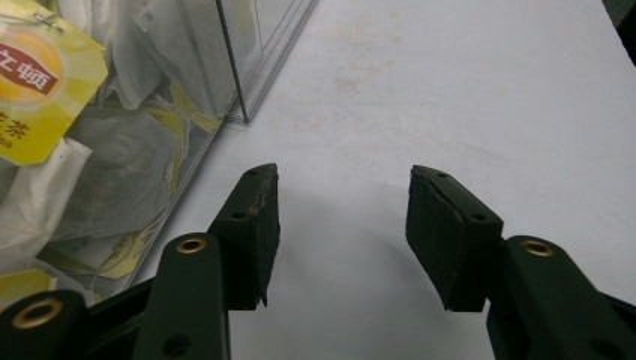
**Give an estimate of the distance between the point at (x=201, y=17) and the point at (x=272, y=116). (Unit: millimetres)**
approximately 54mm

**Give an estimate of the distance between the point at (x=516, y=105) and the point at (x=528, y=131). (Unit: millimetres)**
approximately 17mm

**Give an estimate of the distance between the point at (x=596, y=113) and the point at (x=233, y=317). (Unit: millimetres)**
approximately 183mm

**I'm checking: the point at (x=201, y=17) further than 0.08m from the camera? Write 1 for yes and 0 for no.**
1

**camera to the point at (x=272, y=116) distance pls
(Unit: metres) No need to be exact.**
approximately 0.15m

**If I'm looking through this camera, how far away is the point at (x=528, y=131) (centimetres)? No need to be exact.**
approximately 15cm

